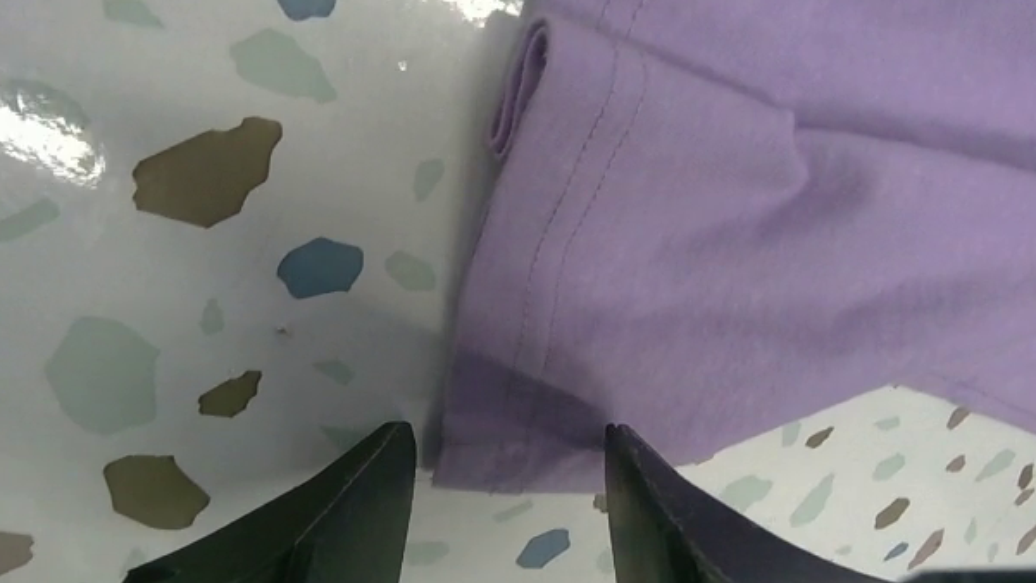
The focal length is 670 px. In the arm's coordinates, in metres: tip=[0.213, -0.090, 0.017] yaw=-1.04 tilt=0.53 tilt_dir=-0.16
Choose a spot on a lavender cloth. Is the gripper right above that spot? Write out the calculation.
Lavender cloth: at (792, 126)
Spot straight below the gripper: (496, 419)
Offset right in the picture: about 0.065 m
Offset up in the picture: about 0.064 m
Picture right, in the arm's axes = (cos(yaw), sin(yaw)) = (cos(-1.04), sin(-1.04)) = (0.506, -0.862)
Picture up, in the arm's axes = (-sin(yaw), cos(yaw)) = (0.862, 0.506)
Move = offset right * picture right + offset up * picture up = 0.065 * (0.506, -0.862) + 0.064 * (0.862, 0.506) = (0.088, -0.024) m
New position = tip + move = (0.213, -0.090) + (0.088, -0.024) = (0.301, -0.114) m
Distance to move = sqrt(0.088^2 + (-0.024)^2) = 0.091 m
Lined up (within 0.02 m)? 0.091 >= 0.02, so no
